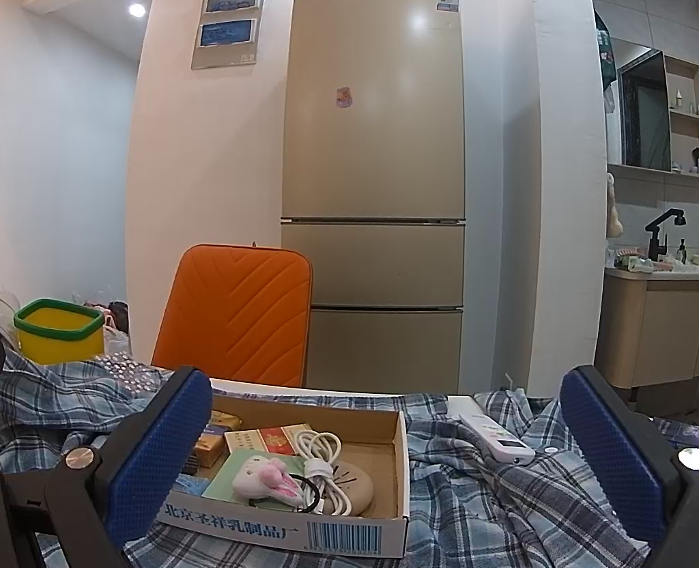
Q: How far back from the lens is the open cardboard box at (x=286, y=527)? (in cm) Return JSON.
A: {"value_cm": 25.0}
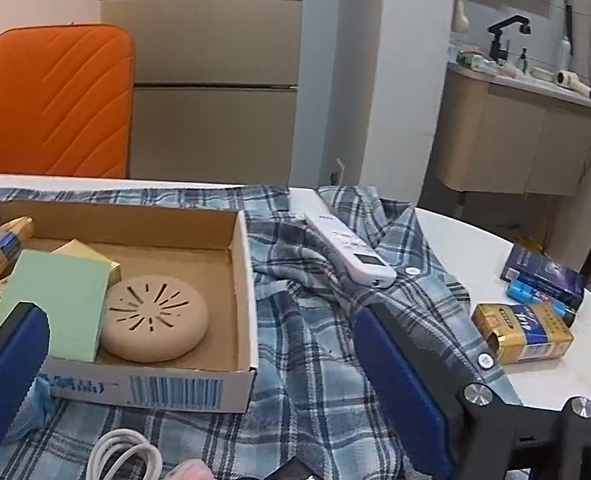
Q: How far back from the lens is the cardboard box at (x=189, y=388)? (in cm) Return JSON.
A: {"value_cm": 20.8}
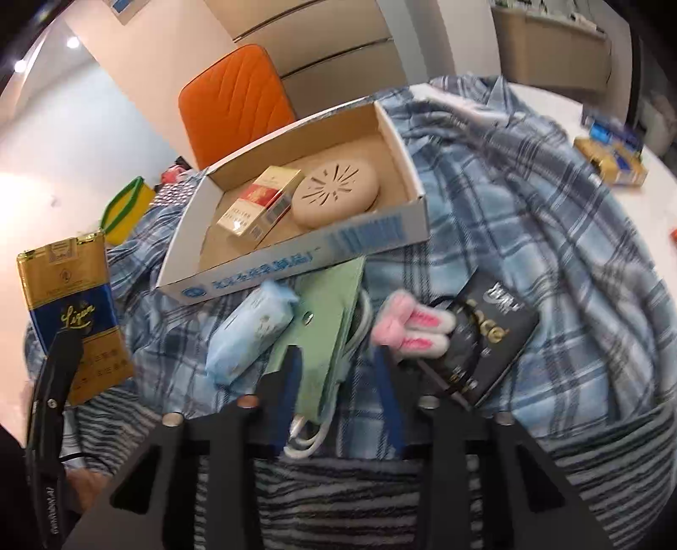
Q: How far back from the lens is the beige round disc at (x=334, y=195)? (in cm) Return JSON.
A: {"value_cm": 20.8}
